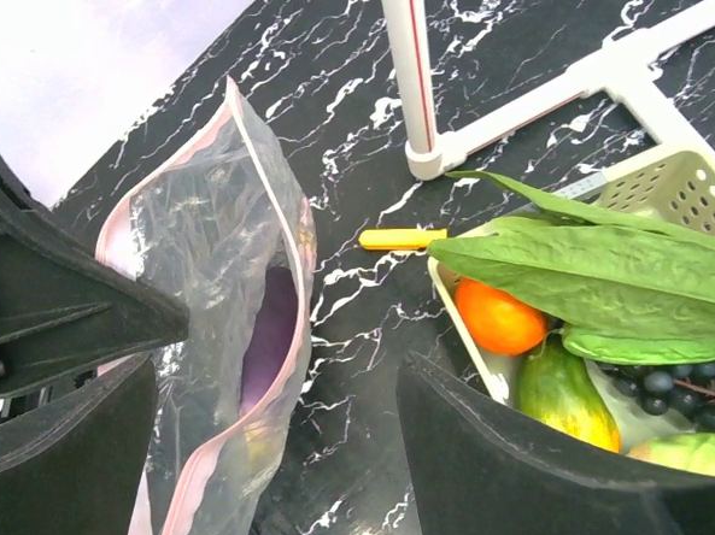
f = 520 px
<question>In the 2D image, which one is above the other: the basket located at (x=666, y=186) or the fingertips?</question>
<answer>The basket located at (x=666, y=186)</answer>
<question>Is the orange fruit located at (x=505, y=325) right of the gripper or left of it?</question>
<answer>Right</answer>
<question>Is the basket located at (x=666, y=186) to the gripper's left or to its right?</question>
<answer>Right</answer>
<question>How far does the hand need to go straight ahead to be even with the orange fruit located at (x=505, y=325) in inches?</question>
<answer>About 5.6 inches</answer>
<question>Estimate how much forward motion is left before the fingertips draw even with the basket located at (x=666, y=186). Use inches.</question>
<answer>About 9.6 inches</answer>
